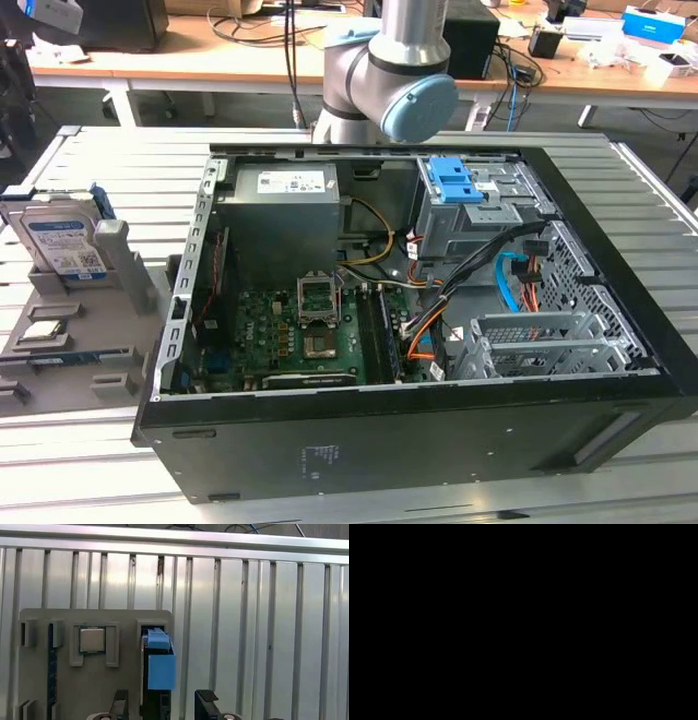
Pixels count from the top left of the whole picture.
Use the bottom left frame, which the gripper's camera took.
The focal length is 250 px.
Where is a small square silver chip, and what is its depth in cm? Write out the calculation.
Pixel: (92, 639)
Opposite edges: (79, 640), (104, 640)
Size in pixels = 104 − 79 = 25 px
Actual size ≈ 3.2 cm
Depth = focal length × actual size / size in pixels = 250 × 3.2 / 25 = 32.0 cm
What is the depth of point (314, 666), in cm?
35.0
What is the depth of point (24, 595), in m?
0.345
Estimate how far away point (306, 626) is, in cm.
35.1
